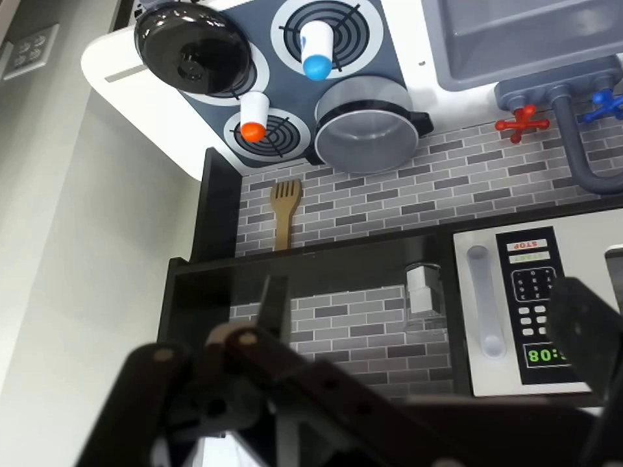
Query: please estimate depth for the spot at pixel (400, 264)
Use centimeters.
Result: 52.2 centimeters
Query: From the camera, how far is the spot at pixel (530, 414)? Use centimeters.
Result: 9.1 centimeters
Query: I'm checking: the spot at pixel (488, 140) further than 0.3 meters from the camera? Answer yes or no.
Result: yes
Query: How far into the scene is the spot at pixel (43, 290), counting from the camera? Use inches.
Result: 30.0 inches
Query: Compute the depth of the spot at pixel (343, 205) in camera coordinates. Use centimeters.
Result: 66.1 centimeters
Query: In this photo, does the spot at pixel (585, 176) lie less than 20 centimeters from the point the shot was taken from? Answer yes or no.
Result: no
